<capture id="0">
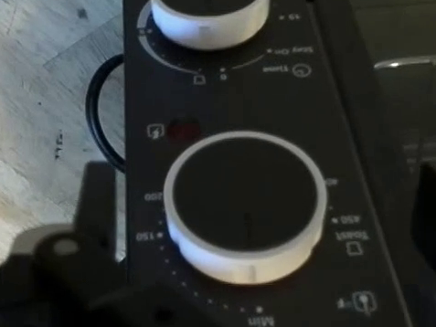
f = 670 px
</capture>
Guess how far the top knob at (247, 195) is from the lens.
about 0.173 m
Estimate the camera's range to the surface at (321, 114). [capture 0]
about 0.202 m
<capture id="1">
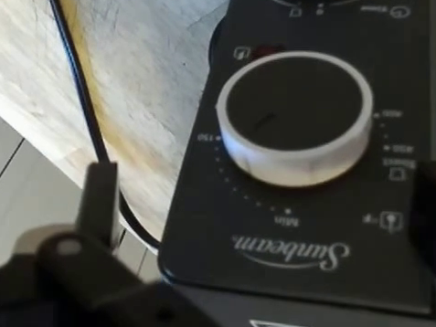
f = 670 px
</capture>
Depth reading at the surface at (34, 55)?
about 0.414 m
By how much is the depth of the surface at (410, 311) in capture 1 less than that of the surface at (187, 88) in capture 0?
0.046 m
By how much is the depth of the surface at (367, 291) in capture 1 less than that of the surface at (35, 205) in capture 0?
0.237 m
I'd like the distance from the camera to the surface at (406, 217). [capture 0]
about 0.189 m
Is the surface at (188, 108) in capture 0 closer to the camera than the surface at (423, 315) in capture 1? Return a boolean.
false
